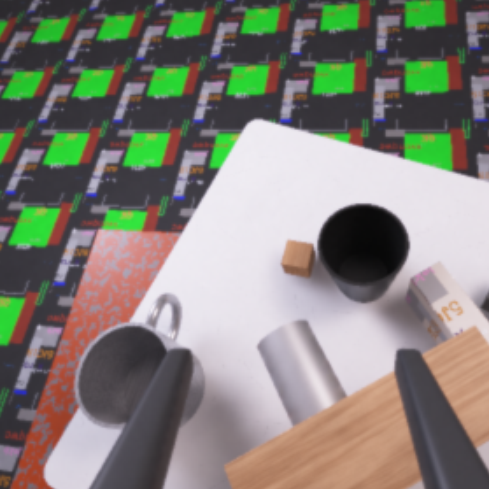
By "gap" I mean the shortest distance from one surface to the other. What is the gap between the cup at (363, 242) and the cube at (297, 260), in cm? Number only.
2.0
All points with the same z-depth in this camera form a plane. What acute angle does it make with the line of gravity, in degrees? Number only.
62
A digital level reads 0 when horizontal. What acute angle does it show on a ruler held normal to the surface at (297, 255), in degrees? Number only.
90
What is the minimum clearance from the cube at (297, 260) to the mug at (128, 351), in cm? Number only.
9.9
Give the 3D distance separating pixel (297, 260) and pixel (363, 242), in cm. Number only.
6.6
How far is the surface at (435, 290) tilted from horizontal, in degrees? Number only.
1
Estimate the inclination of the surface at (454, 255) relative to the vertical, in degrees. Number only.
90
